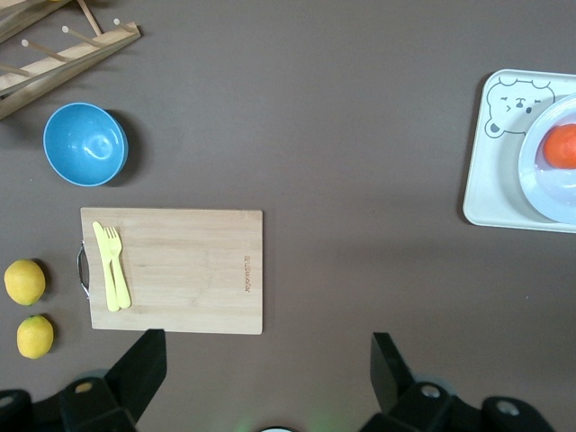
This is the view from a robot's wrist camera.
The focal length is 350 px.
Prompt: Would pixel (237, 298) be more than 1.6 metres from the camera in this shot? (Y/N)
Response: N

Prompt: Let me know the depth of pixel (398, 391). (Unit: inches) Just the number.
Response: 4.5

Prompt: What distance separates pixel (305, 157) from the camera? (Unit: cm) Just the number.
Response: 61.7

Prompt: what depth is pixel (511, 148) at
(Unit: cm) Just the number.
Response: 60.7

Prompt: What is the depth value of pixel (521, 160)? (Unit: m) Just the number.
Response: 0.608

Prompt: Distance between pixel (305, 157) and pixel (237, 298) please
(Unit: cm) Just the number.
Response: 29.0

